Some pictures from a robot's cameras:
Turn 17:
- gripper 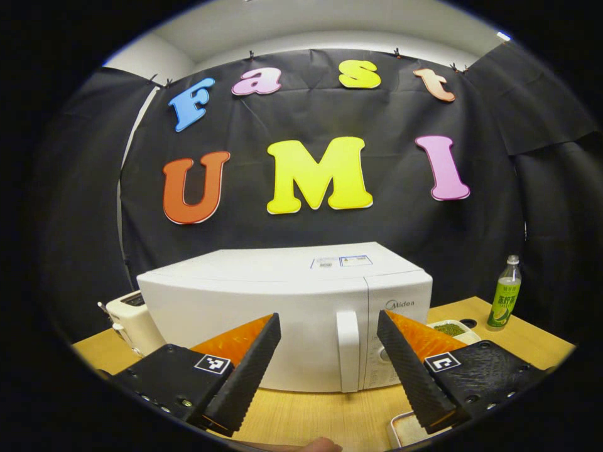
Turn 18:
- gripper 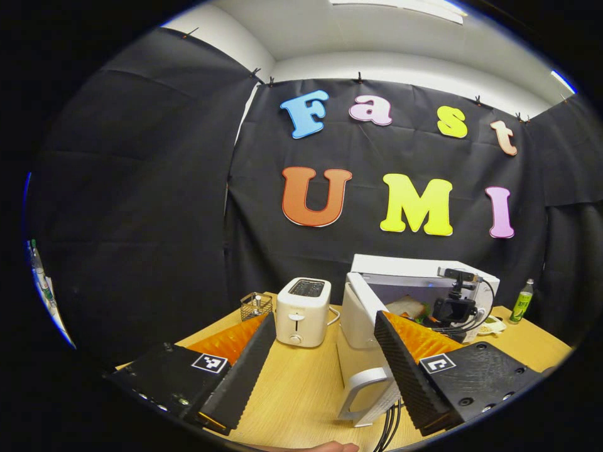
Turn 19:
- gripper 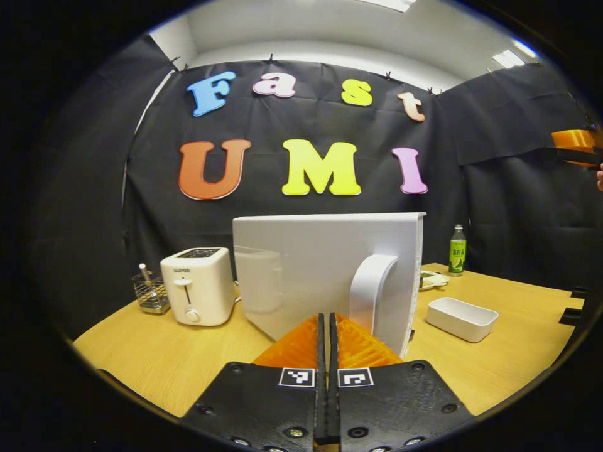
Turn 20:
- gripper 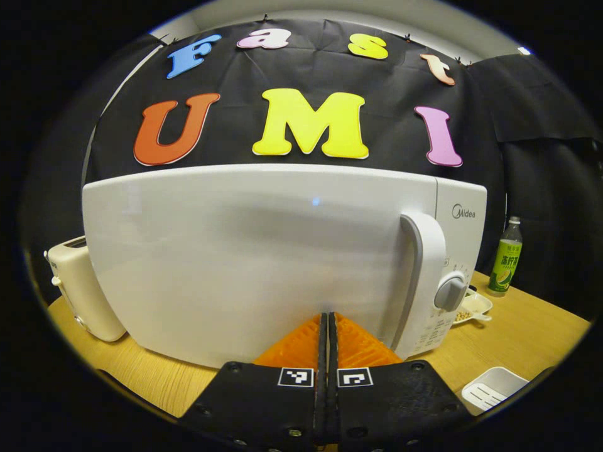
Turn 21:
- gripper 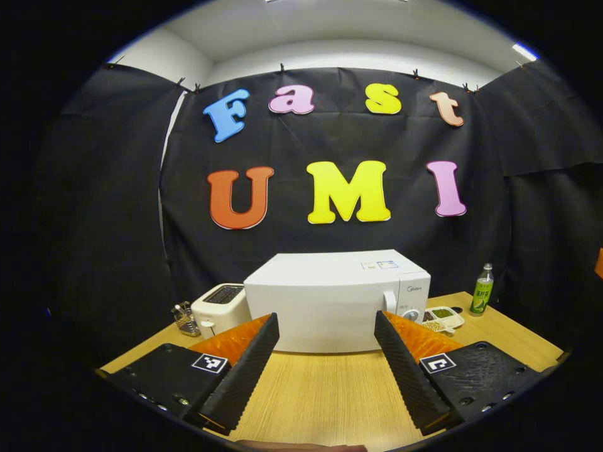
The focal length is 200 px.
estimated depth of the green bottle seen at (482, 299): 38.1 centimeters
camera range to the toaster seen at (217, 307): 42.1 centimeters
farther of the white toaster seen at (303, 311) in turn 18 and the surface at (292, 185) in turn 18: The surface at (292, 185) in turn 18
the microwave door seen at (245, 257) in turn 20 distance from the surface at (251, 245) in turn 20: 1.0 centimeters
